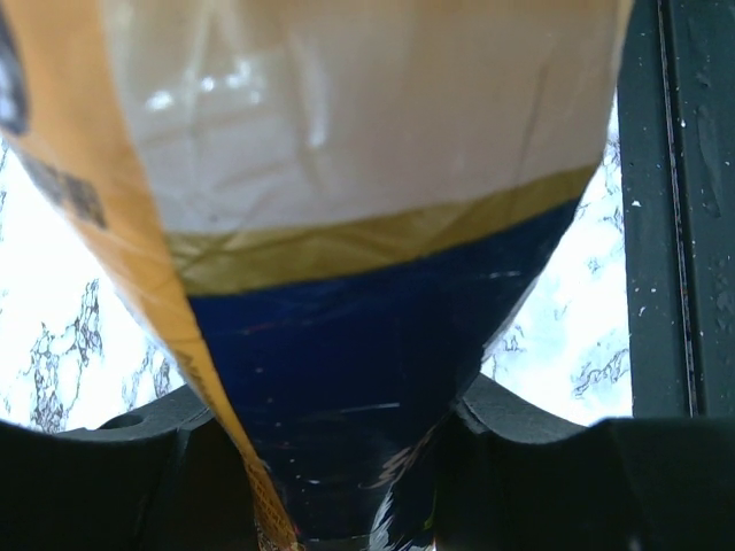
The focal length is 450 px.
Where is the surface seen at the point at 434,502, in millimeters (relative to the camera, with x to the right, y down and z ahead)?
(15, 50, 102)

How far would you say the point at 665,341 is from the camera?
0.27m

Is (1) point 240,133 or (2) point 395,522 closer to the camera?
(1) point 240,133

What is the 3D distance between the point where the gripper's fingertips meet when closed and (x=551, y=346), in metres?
0.18

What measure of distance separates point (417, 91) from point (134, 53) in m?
0.03

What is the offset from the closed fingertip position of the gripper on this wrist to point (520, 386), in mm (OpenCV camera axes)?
(99, 46, 126)

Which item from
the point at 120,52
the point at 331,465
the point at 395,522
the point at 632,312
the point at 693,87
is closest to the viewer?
the point at 120,52

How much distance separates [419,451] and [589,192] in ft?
0.88

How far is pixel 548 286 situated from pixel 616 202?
7.1 cm

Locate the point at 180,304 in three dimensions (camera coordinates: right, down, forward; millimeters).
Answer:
(-21, 3, 50)

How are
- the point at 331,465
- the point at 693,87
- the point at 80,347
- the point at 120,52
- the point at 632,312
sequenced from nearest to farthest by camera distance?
the point at 120,52, the point at 331,465, the point at 632,312, the point at 693,87, the point at 80,347

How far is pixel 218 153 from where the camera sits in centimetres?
4.2

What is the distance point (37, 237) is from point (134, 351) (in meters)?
0.14

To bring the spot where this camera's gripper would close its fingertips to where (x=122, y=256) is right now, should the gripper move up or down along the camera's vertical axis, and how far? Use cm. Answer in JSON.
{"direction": "up", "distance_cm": 2.1}

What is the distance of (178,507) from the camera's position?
0.07 m

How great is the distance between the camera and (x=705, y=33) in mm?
302

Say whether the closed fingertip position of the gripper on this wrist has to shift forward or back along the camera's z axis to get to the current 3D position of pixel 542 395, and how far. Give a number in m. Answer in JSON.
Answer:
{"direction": "forward", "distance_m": 0.123}

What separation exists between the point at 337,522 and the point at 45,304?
35.9cm

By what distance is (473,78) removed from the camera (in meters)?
0.04

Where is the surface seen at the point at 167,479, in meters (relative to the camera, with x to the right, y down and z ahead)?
(-0.029, 0.028, 0.063)

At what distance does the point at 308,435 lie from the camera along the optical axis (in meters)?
0.07

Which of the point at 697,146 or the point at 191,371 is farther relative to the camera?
the point at 697,146

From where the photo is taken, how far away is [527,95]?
45mm

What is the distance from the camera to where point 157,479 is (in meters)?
0.06

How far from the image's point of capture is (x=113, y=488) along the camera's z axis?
52mm
